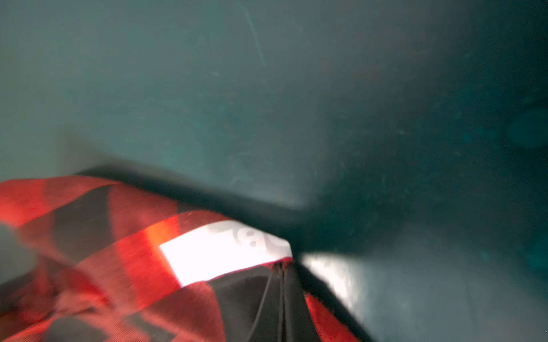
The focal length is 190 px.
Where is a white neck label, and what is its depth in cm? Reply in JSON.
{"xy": [219, 254], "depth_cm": 10.1}
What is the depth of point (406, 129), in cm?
7.7
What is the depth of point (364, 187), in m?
0.086
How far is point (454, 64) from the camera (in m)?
0.069
